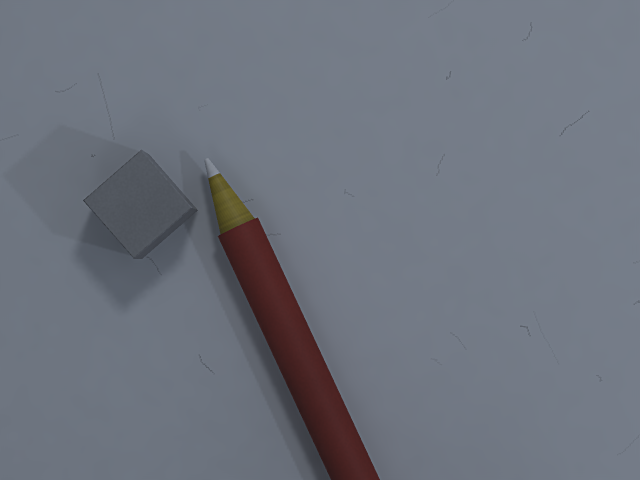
* **the block @ (x=140, y=205) camera range:** 47.5 cm
* **direct distance the block @ (x=140, y=205)–point (x=6, y=275):** 5.5 cm
* **point (x=463, y=334) / point (x=165, y=233) distance:** 9.9 cm
* **depth of point (x=243, y=291):** 49.0 cm
* **sensor-to-point (x=627, y=287) distance:** 49.8 cm
* **point (x=235, y=208) observed depth:** 48.7 cm
